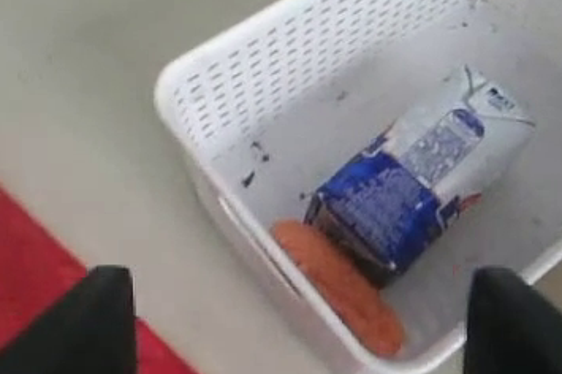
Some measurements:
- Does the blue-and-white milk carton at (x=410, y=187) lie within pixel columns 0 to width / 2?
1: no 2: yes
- 1
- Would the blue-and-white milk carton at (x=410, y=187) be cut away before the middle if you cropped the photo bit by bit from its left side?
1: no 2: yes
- 1
